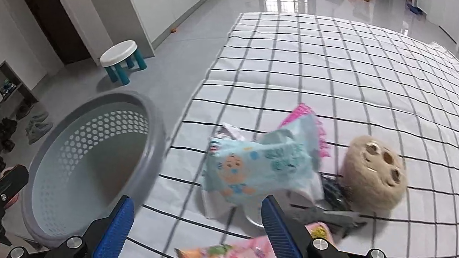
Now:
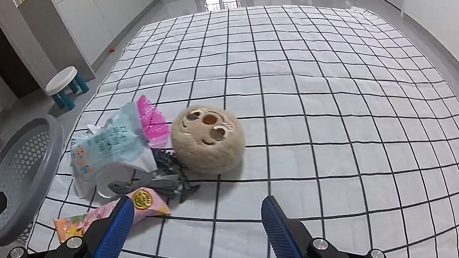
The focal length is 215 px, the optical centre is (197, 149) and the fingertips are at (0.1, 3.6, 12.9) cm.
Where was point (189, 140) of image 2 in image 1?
[374, 177]
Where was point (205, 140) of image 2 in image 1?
[388, 180]
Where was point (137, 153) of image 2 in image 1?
[306, 177]
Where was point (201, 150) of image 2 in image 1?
[385, 190]
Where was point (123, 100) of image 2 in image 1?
[252, 98]
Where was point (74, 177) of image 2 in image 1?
[205, 190]
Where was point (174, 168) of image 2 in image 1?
[343, 201]
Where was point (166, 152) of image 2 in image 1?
[328, 179]
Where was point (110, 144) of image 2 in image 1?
[291, 166]
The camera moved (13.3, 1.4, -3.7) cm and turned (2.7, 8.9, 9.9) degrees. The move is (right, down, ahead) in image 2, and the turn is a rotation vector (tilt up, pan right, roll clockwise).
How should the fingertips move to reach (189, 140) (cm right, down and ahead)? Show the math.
In image 1: (374, 177)
Lens distortion: too large to triangulate
Depth ≈ 18.5 cm
Right of the camera = (x - centre x) * depth / focal length = (189 - 197) * 18.5 / 215 = -0.7 cm
Down from the camera = (y - centre y) * depth / focal length = (140 - 149) * 18.5 / 215 = -0.8 cm
Offset = (right, down, depth) - fingertips = (-0.7, -0.8, 18.5) - (0.1, 3.6, 12.9) = (-0.8, -4.4, 5.6) cm
Between the fingers? no
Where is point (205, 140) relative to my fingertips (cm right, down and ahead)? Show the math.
In image 1: (388, 180)
Lens distortion: too large to triangulate
Depth ≈ 18.2 cm
Right of the camera = (x - centre x) * depth / focal length = (205 - 197) * 18.2 / 215 = 0.7 cm
Down from the camera = (y - centre y) * depth / focal length = (140 - 149) * 18.2 / 215 = -0.8 cm
Offset = (right, down, depth) - fingertips = (0.7, -0.8, 18.2) - (0.1, 3.6, 12.9) = (0.6, -4.4, 5.3) cm
Between the fingers? no
